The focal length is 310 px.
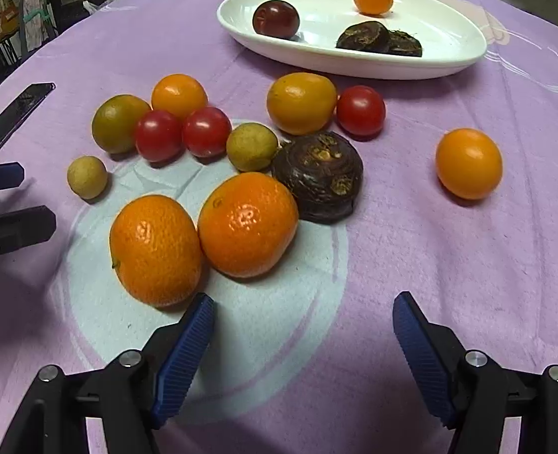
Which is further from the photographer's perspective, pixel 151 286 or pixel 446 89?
pixel 446 89

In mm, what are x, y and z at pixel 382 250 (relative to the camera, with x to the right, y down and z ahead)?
(47, 11, 135)

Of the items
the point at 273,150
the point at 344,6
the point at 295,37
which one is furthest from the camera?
the point at 344,6

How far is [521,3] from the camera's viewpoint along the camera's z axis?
56.7 cm

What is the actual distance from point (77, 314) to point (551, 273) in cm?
24.6

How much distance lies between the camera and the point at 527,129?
0.173 meters

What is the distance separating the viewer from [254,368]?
11.2 cm

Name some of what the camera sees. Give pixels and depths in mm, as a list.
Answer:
- dark brown fruit [319, 175]: 133 mm
- white oval dish [448, 40]: 237 mm

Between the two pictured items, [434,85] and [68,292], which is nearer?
[68,292]

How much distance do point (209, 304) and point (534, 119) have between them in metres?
0.273

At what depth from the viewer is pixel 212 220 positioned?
11.6cm

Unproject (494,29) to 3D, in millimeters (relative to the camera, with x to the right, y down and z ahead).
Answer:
(271, -253, 261)

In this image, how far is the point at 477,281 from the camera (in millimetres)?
122

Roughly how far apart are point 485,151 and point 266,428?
0.517ft

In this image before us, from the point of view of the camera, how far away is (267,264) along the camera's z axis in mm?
119

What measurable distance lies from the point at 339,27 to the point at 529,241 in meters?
0.252

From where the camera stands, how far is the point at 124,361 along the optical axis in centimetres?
7.3

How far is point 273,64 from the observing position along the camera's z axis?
0.729 feet
